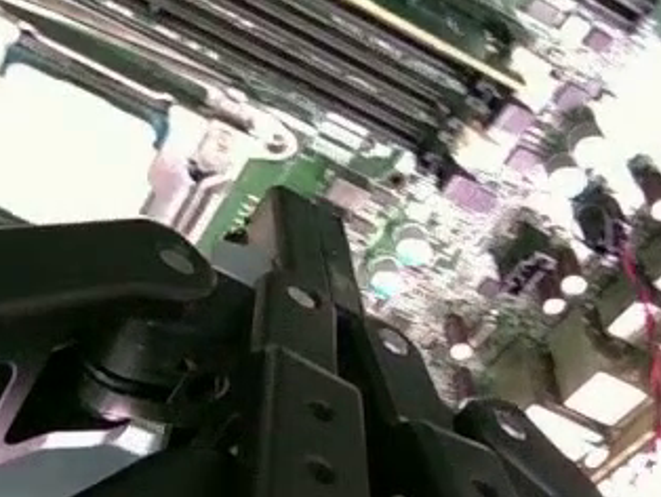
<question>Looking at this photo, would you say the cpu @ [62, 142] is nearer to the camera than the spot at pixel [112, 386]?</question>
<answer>no</answer>
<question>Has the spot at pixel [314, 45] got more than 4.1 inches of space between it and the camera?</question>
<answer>yes</answer>
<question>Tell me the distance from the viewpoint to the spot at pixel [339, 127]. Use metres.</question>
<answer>0.212</answer>
